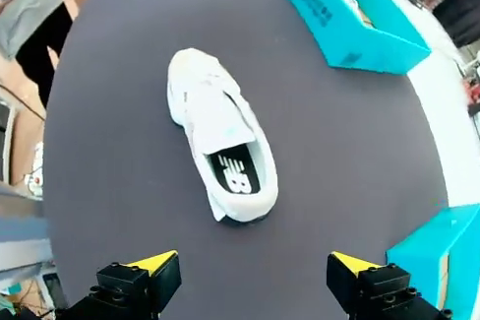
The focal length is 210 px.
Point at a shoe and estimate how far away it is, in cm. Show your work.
Pixel: (215, 129)
Edge pixels: (190, 147), (256, 119)
Apparent size = √((256 − 190)² + (147 − 119)²) = 72 px
Physical size ≈ 8.7 cm
Distance from the camera = focal length × physical size ÷ apparent size = 210 × 8.7 ÷ 72 = 25.4 cm
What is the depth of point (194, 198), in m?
0.302
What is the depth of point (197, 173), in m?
0.307
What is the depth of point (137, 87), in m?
0.309
